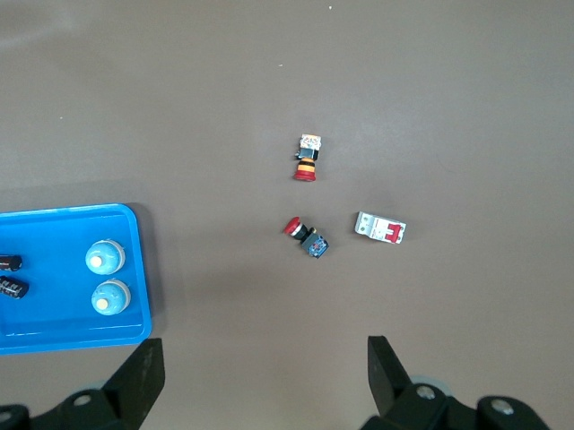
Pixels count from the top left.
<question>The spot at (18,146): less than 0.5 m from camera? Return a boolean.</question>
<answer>False</answer>
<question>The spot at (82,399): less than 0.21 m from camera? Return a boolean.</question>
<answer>True</answer>
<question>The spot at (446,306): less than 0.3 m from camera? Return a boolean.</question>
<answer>False</answer>
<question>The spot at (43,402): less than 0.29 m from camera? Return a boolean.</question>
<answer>False</answer>
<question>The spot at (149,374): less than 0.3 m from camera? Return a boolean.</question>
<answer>True</answer>
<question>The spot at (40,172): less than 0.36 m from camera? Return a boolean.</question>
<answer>False</answer>
